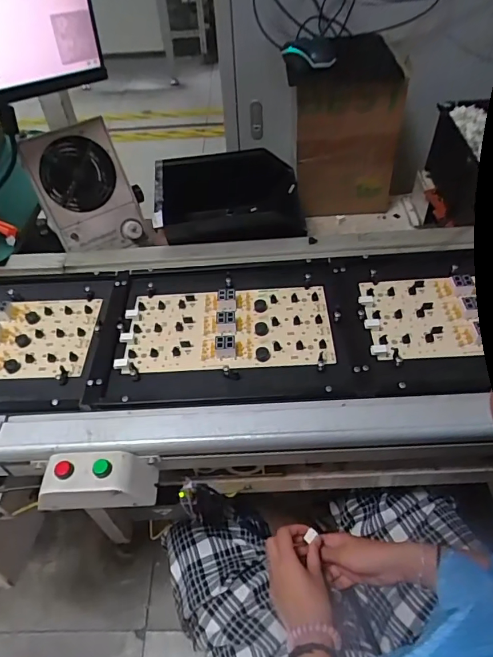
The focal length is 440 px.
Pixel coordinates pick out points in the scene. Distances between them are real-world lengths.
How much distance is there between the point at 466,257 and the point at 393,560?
409 millimetres

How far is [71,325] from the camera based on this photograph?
0.60 m

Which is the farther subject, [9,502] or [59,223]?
[59,223]

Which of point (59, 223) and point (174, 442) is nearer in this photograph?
point (174, 442)

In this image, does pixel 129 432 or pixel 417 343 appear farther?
pixel 417 343

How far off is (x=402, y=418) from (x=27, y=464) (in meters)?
0.41

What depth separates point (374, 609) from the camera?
596 millimetres

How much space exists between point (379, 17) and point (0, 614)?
1508 mm

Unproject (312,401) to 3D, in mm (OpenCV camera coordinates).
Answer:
(73, 81, 492)

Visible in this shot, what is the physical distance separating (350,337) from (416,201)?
477mm

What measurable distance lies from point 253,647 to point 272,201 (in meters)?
0.68

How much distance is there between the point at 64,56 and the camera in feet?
2.04

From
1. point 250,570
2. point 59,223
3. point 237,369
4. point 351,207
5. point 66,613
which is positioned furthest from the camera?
point 66,613

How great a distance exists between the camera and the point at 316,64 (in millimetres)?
721

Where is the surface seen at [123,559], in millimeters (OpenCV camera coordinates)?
(-311, 585, 1117)

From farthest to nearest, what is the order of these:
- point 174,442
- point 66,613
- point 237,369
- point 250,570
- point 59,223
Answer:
point 66,613 → point 59,223 → point 250,570 → point 237,369 → point 174,442

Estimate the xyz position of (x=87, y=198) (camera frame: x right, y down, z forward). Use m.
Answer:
(-0.261, -0.213, 0.723)

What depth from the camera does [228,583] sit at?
22.98 inches

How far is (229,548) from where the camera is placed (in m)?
0.63

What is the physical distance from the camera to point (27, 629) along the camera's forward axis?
102.9 cm

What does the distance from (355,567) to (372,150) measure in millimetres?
671

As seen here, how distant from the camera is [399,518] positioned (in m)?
0.61

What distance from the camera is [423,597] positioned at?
0.55 meters
